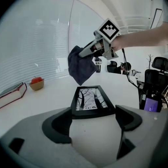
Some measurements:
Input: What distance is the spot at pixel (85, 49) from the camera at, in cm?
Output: 17.7 cm
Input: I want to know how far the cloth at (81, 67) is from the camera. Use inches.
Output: 8.6 in
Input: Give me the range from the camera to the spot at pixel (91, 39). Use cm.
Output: 64.5 cm
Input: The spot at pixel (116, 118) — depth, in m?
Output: 0.065 m
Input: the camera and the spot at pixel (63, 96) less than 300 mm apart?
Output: Yes
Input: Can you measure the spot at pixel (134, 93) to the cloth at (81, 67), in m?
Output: 0.278 m
